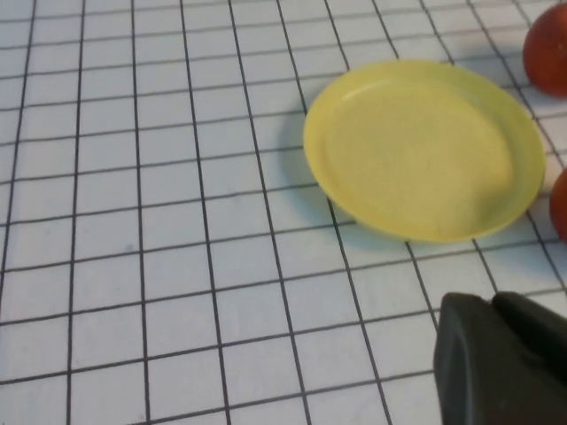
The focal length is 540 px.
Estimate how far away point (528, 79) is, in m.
0.49
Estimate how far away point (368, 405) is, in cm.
33.6
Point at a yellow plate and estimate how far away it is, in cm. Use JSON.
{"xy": [423, 146], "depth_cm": 44.6}
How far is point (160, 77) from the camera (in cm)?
48.9
